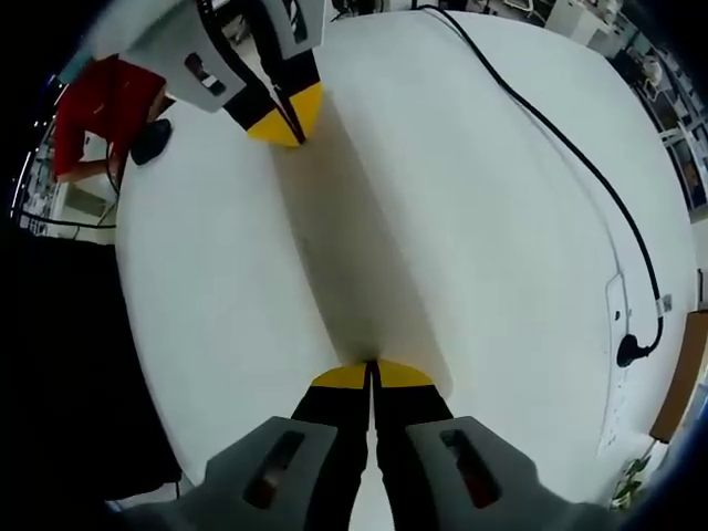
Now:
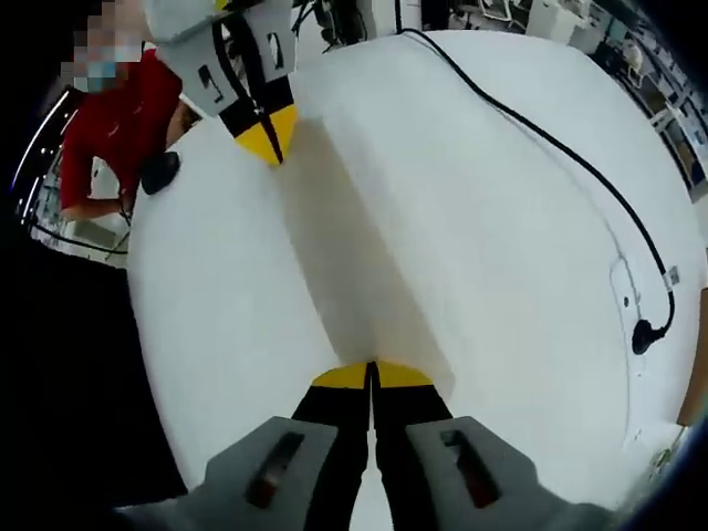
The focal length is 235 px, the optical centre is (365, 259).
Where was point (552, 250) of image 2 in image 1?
[556, 262]
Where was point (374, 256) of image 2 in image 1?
[382, 253]
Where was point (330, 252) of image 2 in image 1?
[336, 245]
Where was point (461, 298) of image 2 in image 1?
[465, 302]
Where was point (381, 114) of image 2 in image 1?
[396, 98]
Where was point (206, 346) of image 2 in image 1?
[203, 334]
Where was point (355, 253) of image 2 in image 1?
[362, 249]
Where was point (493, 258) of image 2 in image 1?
[500, 265]
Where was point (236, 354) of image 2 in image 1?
[234, 344]
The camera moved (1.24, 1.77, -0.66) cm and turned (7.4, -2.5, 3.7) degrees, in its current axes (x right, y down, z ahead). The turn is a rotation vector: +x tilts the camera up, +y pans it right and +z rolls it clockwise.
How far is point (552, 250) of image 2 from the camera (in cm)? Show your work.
Match in image 1: (556, 262)
Lens distortion: too large to triangulate
Depth ≈ 14.3 cm
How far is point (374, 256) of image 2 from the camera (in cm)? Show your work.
Match in image 1: (382, 253)
Lens distortion: small
With the camera's turn undone = (382, 253) rotated by (-7.4, 2.5, -3.7) degrees = (393, 282)
Shift in y = 282 - 256 = 26 px
Pixels from centre = 282 - 259 = 23 px
Depth = (focal length × move down - pixels from centre × move ahead) / shift = (235 × 1.77 - 23 × (-0.66)) / 26 = (415.95 - (-15.18)) / 26 = 431.13 / 26 = 16.6 cm
